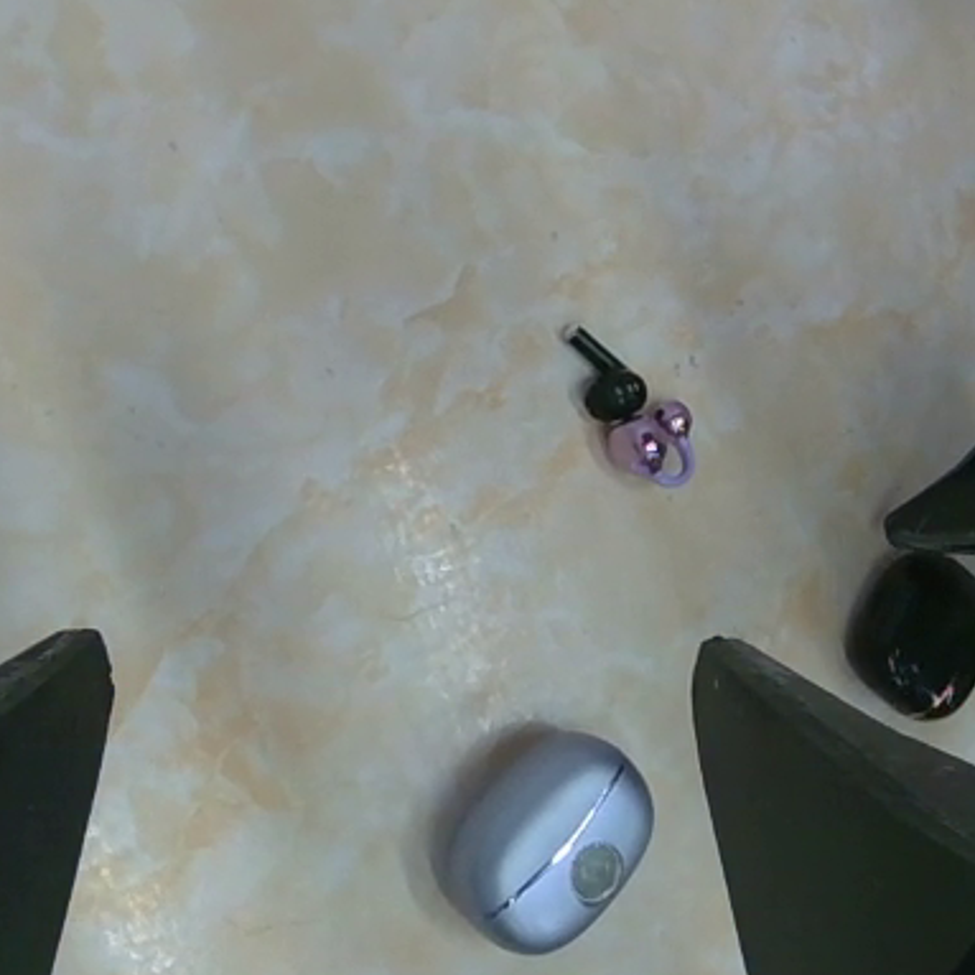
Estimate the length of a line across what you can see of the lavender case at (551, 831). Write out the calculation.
Actual span ≈ 6.3 cm
Endpoints: (478, 931), (614, 746)
Span in pixels = √((614 − 478)² + (931 − 746)²) = 230 px
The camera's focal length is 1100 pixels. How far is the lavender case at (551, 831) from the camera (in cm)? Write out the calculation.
Depth = focal length × actual span / span in pixels = 1100 × 6.3 / 230 = 30.1 cm
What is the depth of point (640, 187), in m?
0.348
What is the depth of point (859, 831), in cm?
9.3
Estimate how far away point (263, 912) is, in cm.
29.3
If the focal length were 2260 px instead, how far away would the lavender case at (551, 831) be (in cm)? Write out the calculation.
Depth = focal length × actual span / span in pixels = 2260 × 6.3 / 230 = 61.9 cm
